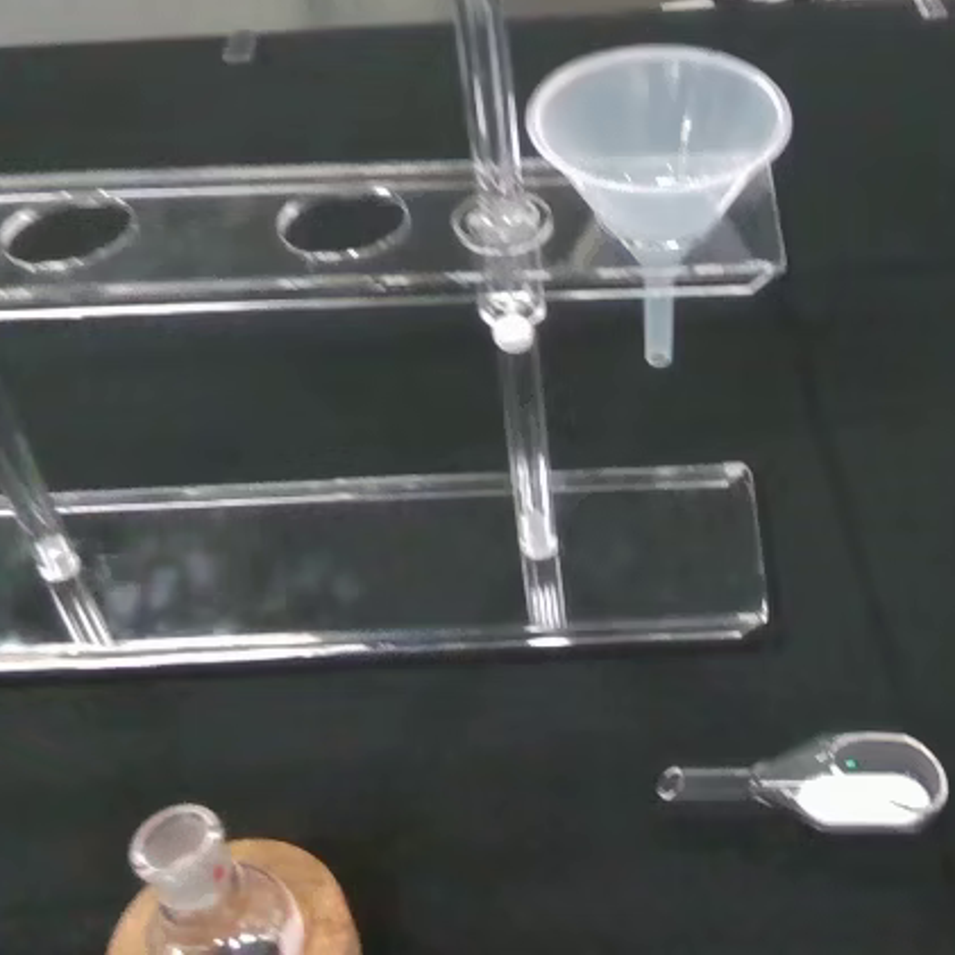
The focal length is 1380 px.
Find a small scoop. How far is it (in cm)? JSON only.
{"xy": [820, 786], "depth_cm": 51.8}
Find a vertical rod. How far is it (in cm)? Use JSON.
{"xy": [484, 82], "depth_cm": 45.9}
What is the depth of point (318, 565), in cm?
61.6
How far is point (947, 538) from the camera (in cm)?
62.7
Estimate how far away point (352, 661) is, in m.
0.579
